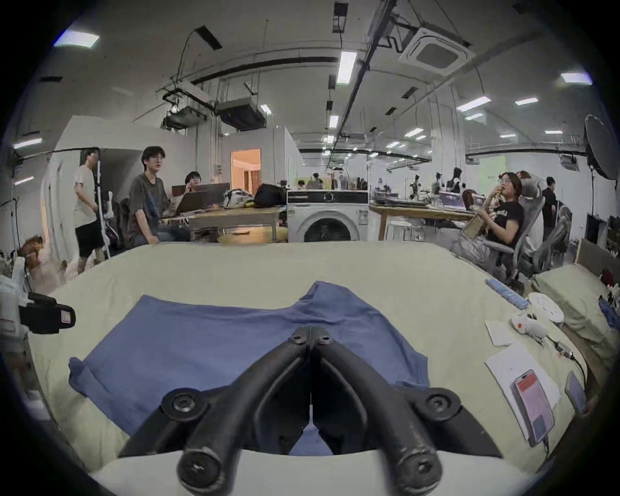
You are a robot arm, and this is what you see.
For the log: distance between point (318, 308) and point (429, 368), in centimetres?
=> around 26 cm
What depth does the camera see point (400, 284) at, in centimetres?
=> around 52 cm
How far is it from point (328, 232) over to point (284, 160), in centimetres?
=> around 524 cm
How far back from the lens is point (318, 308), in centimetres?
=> around 39 cm
